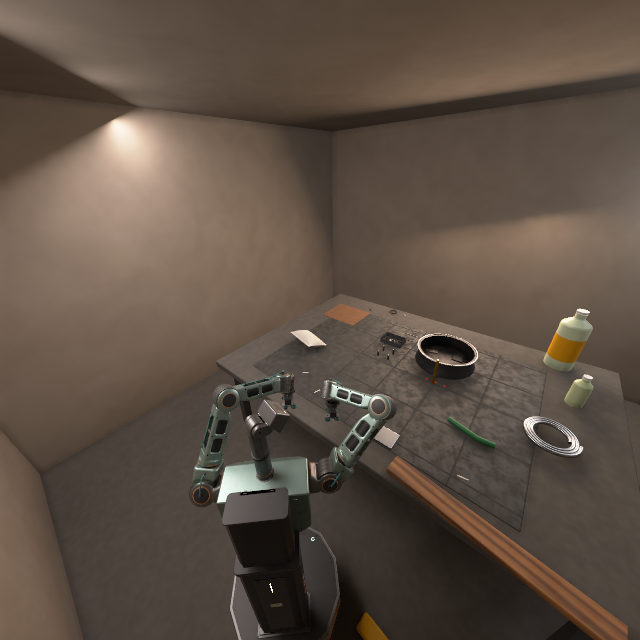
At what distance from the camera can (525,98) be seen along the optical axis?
86.86 inches

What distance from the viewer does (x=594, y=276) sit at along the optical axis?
2525mm

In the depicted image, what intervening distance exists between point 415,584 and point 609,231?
3145 millimetres

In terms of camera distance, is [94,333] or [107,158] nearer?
[107,158]

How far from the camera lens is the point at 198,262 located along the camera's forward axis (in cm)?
274.7

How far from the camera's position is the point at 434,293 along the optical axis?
3.582 metres

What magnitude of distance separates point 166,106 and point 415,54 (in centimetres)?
183.7

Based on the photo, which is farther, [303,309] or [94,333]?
[303,309]

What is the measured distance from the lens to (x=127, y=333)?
7.992ft

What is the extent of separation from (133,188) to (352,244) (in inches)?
109.94

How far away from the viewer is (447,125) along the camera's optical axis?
2799 millimetres

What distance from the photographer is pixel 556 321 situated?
2846 millimetres

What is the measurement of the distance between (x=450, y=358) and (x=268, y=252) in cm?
240.4

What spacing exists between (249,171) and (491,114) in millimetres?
2433

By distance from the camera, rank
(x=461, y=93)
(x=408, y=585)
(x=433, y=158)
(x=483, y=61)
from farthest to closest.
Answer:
(x=433, y=158) → (x=461, y=93) → (x=408, y=585) → (x=483, y=61)

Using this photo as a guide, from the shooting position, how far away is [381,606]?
4.898 ft

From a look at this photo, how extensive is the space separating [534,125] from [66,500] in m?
4.948

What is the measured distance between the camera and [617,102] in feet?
6.786

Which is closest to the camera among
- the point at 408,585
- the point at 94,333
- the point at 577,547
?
the point at 577,547

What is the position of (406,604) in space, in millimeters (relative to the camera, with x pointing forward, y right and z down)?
(1497, 481, 1583)

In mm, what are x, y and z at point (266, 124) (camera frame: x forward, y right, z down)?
(2881, -573, -2094)

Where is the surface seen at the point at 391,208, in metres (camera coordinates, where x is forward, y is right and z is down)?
(3.513, 0.934, -1.456)

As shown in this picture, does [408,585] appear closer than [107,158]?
Yes
